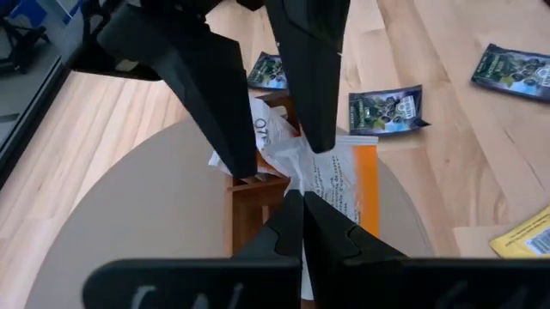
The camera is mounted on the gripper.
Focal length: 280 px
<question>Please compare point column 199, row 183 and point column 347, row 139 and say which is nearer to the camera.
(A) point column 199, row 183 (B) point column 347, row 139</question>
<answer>(B)</answer>
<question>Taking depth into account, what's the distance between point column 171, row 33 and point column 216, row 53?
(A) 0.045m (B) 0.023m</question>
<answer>(B)</answer>
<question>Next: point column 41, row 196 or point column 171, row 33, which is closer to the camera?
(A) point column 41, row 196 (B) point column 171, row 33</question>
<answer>(B)</answer>
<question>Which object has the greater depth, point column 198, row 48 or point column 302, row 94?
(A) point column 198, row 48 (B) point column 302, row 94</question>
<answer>(A)</answer>
